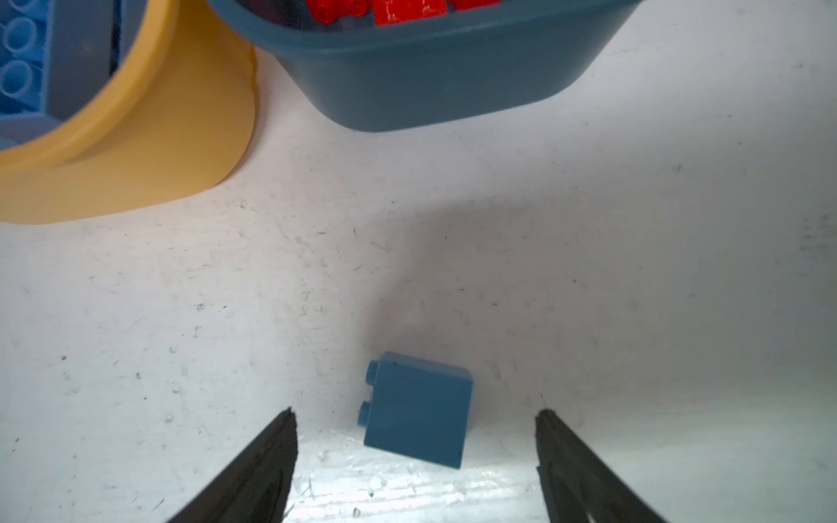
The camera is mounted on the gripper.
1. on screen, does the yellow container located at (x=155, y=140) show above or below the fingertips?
above
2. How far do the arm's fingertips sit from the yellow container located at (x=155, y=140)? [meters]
0.120 meters
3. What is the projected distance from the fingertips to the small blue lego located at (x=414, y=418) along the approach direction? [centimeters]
1.4 centimeters
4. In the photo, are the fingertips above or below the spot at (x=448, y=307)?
below
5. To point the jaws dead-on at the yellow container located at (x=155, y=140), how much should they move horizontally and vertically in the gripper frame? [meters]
left by 0.084 meters, then up by 0.076 meters
